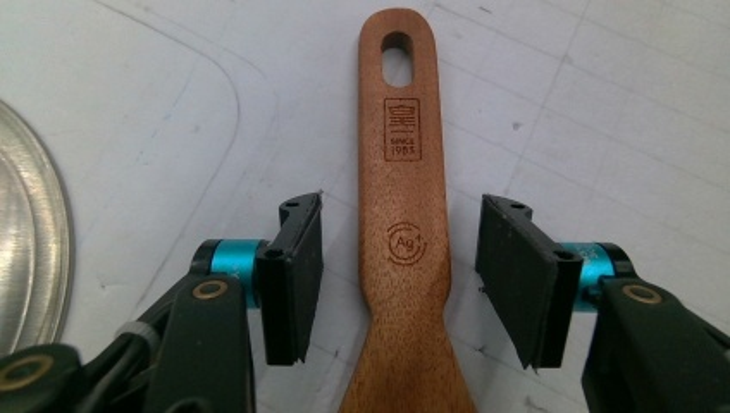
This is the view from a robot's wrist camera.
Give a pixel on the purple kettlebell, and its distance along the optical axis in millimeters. There isn't a purple kettlebell in this view.
